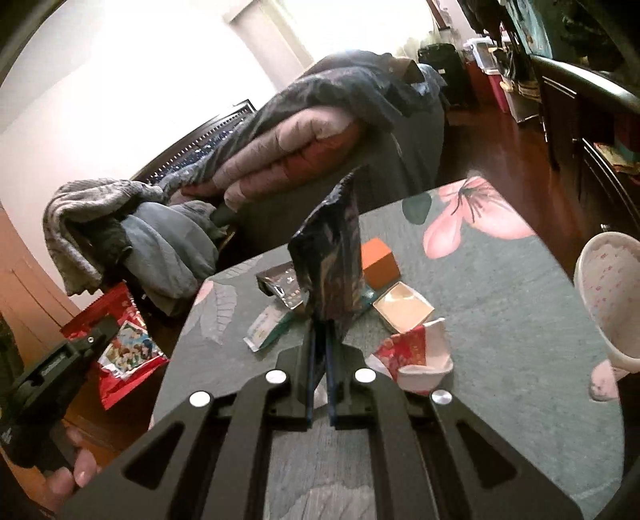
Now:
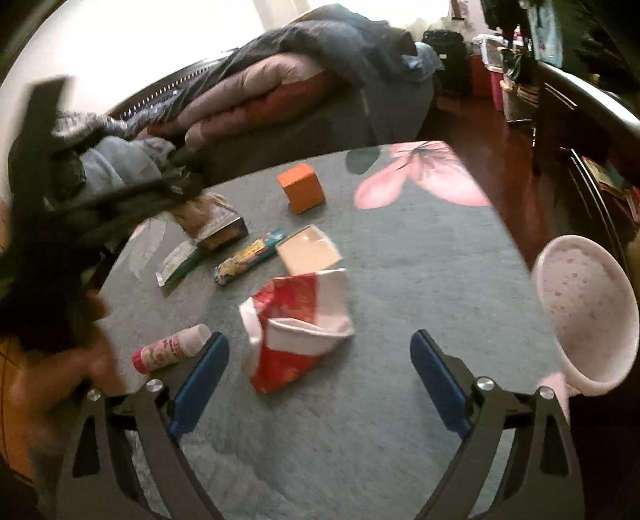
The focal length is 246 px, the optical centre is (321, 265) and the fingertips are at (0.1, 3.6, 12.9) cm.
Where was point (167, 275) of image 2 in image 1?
[259, 341]
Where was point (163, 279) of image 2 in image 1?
[255, 345]
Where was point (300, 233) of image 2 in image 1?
[391, 291]
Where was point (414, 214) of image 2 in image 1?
[478, 256]
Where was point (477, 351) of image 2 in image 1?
[546, 360]
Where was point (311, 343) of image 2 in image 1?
[428, 381]
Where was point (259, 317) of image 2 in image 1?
[389, 369]
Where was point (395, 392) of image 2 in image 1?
[496, 406]
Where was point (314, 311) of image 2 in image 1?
[425, 355]
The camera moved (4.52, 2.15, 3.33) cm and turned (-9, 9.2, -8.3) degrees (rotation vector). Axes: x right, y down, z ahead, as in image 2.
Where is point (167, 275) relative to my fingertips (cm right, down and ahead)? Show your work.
Same point in image 1: (259, 341)
Lens distortion: too large to triangulate
Depth by eye ≈ 23.3 cm
Right of the camera ≈ -17.0 cm
Down from the camera ≈ 1.1 cm
Offset = (right, down, depth) − fingertips = (-17.0, 1.1, 23.3) − (0.1, 3.6, 12.9) = (-17.1, -2.5, 10.4) cm
Between the fingers? no
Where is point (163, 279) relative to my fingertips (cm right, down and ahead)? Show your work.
Same point in image 1: (255, 345)
Lens distortion: too large to triangulate
Depth by eye ≈ 23.3 cm
Right of the camera ≈ -17.6 cm
Down from the camera ≈ 1.6 cm
Offset = (right, down, depth) − fingertips = (-17.6, 1.6, 23.3) − (0.1, 3.6, 12.9) = (-17.7, -2.0, 10.4) cm
Between the fingers? no
